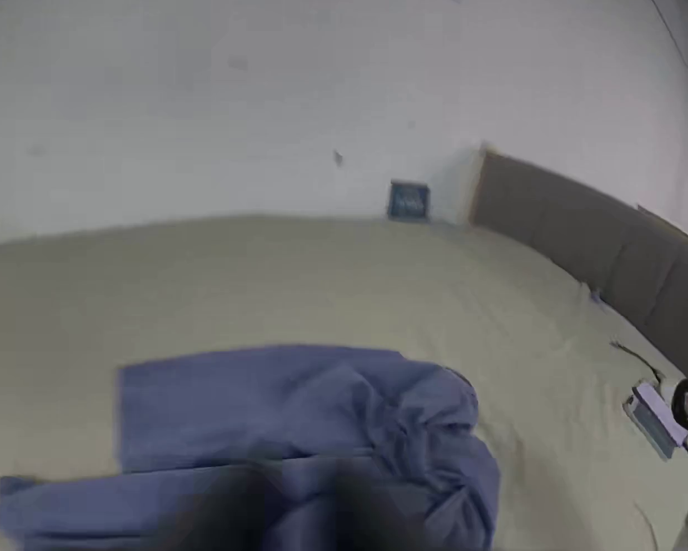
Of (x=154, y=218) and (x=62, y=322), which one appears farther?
(x=154, y=218)

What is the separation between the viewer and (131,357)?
1.060 ft

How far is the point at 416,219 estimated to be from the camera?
3.905ft

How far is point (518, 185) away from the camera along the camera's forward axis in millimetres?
1012

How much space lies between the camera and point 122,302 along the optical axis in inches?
16.75

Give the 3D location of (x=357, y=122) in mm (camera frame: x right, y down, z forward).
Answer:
(57, -513, 991)

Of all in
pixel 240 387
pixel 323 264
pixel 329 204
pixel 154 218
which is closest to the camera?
pixel 240 387

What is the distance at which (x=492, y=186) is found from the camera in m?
1.130

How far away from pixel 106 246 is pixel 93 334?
0.401 meters

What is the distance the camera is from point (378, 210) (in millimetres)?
1172

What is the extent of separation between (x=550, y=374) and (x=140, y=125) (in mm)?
1133

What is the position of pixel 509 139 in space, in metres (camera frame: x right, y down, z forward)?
(0.757, -0.625, 1.244)

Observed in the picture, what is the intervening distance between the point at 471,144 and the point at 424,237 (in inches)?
22.15

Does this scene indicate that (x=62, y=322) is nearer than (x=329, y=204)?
Yes

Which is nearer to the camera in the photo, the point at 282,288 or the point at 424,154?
the point at 282,288

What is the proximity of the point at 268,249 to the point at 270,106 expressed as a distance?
1.614 feet

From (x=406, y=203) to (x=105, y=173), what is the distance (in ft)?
3.439

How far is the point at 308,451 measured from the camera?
0.251 meters

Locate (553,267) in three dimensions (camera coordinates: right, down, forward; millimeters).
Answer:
(643, -44, 844)

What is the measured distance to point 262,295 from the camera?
509 millimetres

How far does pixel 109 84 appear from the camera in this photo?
2.059 ft

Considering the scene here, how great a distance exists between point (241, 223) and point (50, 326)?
0.604 meters

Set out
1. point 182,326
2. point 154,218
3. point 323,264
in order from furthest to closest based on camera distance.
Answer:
point 154,218
point 323,264
point 182,326
